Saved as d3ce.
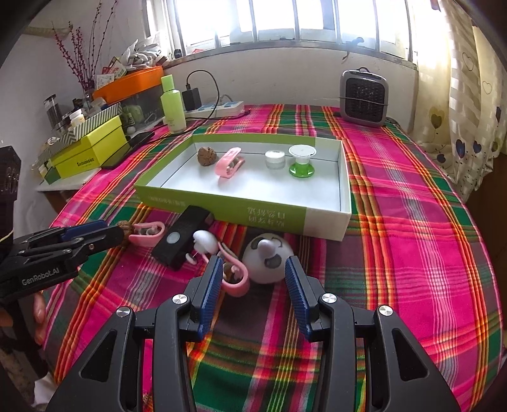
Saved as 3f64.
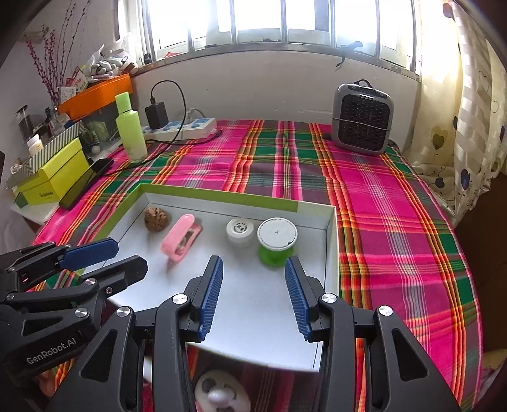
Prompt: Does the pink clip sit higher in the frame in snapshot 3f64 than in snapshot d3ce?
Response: No.

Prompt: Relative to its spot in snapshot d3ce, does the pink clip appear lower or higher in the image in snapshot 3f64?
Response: Lower.

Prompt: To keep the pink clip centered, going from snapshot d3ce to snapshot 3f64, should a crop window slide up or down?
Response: Down.

